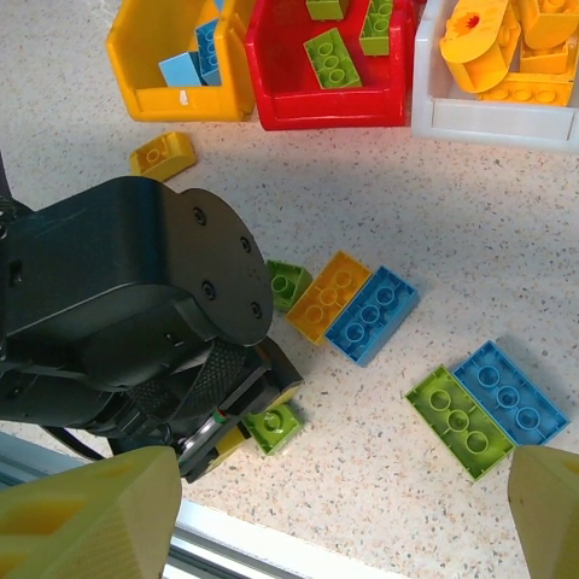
* **fingertips nearer the yellow-orange plastic bin at (176, 103) or the translucent white plastic bin at (508, 121):** The translucent white plastic bin.
* **TCP delta to the red plastic bin at (327, 110):** Left by 9 mm, then up by 39 mm, then forward by 320 mm.
